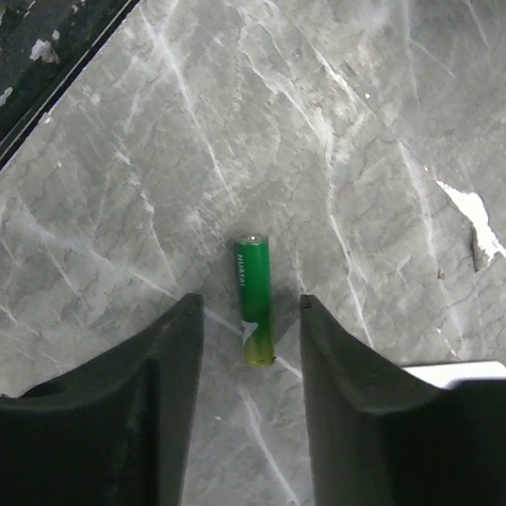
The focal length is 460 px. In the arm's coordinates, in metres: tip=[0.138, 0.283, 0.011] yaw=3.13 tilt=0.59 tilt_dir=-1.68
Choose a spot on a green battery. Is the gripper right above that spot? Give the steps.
Green battery: pixel (253, 249)
Going straight down, the gripper lands at: (248, 306)
Error right in the image ≈ 0.002 m
Error up in the image ≈ 0.020 m
Image right, in the arm's axes = (cos(yaw), sin(yaw)) = (cos(3.13), sin(3.13)) = (-1.000, 0.012)
Image up, in the arm's axes = (-sin(yaw), cos(yaw)) = (-0.012, -1.000)
Move = error right × image right + error up × image up = 0.002 × (-1.000, 0.012) + 0.020 × (-0.012, -1.000) = (-0.002, -0.020) m
New position = tip + move = (0.138, 0.283) + (-0.002, -0.020) = (0.136, 0.263) m
Distance to move = √((-0.002)² + (-0.020)²) = 0.02010 m
Lined up (within 0.02 m)? 0.02010 ≥ 0.02, so no
